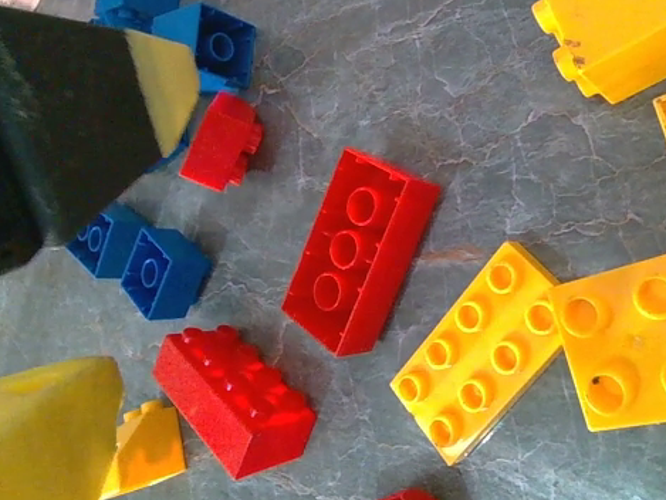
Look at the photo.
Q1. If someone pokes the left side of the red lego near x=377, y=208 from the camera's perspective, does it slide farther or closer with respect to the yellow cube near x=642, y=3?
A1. closer

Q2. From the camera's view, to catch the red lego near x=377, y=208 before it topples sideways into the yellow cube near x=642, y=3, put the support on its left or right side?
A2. right

